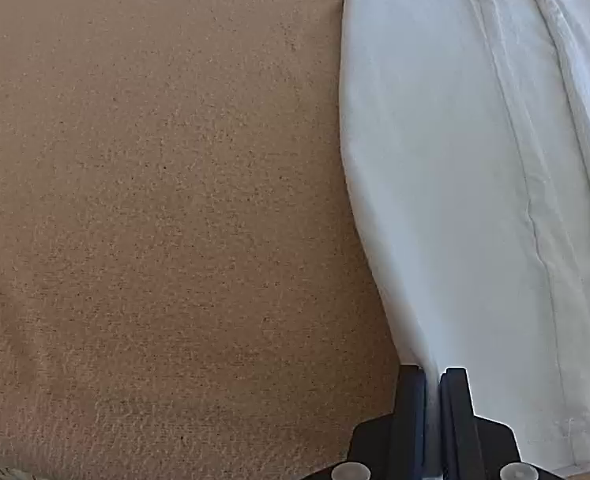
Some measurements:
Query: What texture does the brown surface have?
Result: Slightly rough, like fabric
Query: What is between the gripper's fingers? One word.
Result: Fabric
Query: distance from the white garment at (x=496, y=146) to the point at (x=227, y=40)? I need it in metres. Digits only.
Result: 0.130
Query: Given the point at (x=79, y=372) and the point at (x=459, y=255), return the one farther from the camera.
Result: point at (x=459, y=255)
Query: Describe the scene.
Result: A piece of white fabric with seams or folds lies along the right side of a brown, cloth-like surface. At the bottom, a black two-fingered gripper has its fingers on either side of the fabric's edge.
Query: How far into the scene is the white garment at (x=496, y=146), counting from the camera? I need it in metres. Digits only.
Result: 0.204
